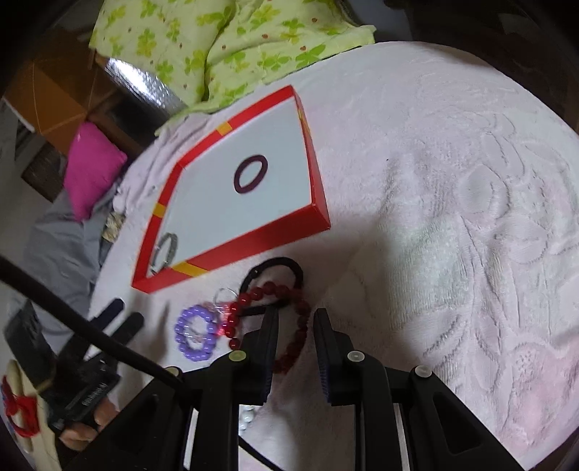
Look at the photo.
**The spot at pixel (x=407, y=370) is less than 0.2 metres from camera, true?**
yes

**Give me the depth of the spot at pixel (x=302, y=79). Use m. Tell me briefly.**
0.351 metres or so.

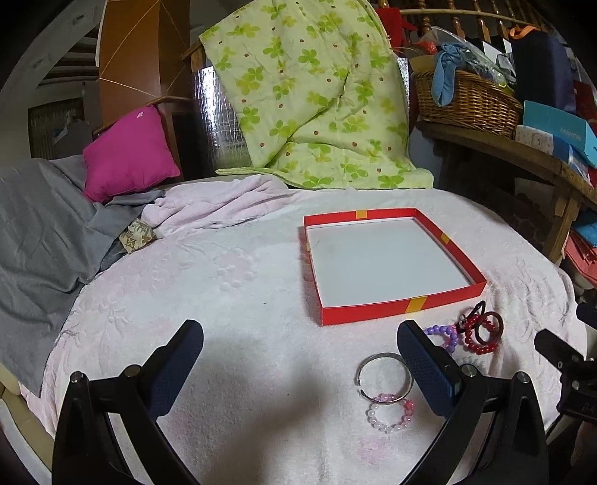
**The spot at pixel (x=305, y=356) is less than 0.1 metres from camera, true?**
no

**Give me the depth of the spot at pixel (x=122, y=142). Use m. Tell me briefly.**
0.568 metres or so.

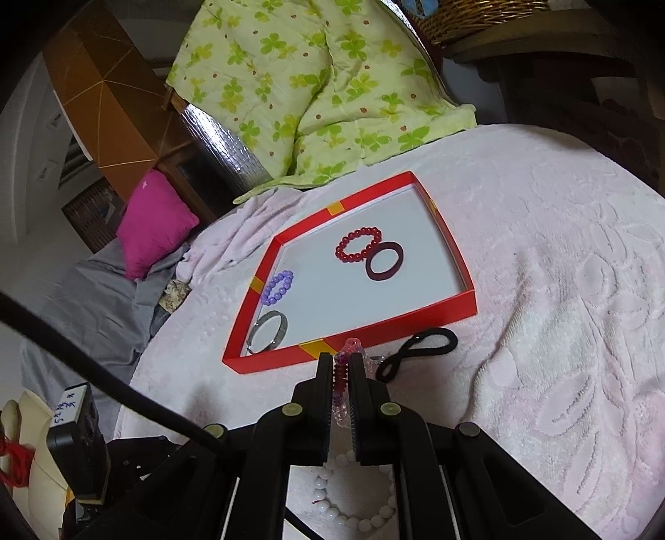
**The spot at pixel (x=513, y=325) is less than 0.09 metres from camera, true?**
no

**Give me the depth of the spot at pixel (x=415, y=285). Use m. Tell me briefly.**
0.229 metres or so.

